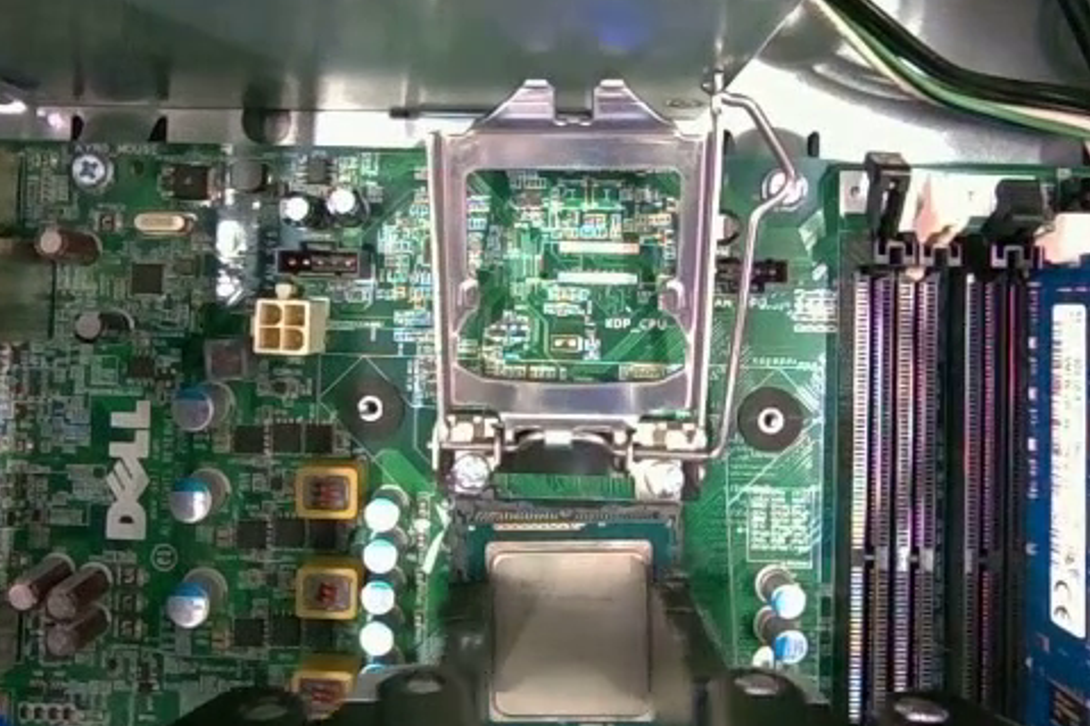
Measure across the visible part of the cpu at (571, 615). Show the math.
True size ≈ 3.4 cm
Opposite edges: (571, 540), (571, 722)
Size in the image = 722 - 540 = 182 px
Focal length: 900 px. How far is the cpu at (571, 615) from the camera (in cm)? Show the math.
Distance = focal length · true size / size in the image = 900 · 3.4 / 182 = 16.8 cm
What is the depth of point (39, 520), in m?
0.173
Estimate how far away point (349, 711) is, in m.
0.104
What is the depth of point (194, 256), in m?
0.174
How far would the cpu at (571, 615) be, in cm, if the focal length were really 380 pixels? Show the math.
Distance = focal length · true size / size in the image = 380 · 3.4 / 182 = 7.1 cm
